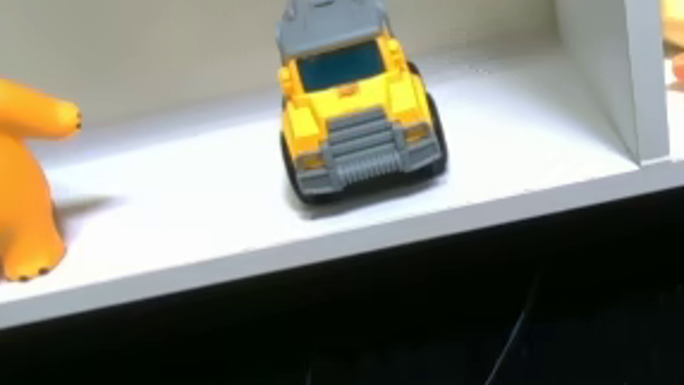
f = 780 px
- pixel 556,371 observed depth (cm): 33.8
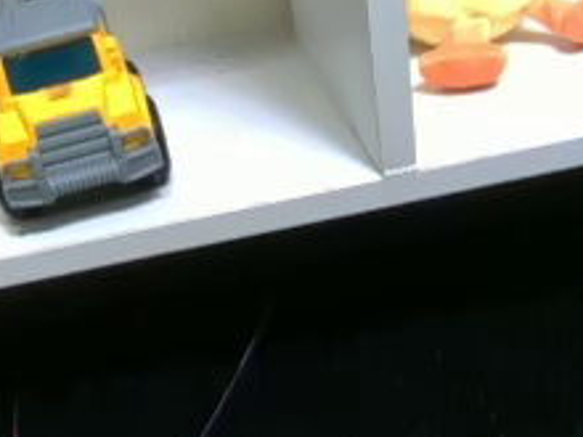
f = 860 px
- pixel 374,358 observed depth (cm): 37.0
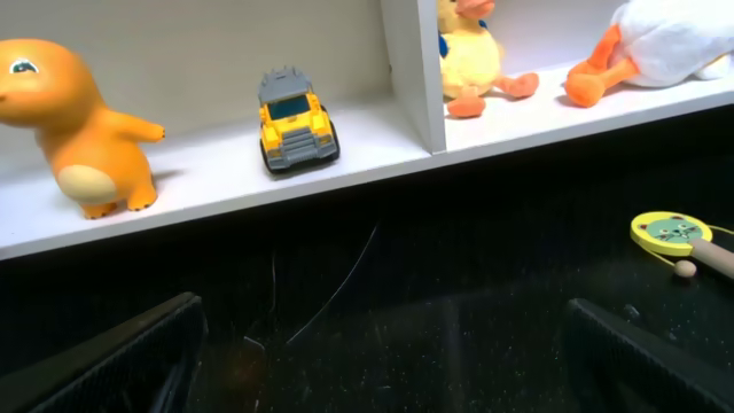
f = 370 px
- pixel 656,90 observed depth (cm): 30.9
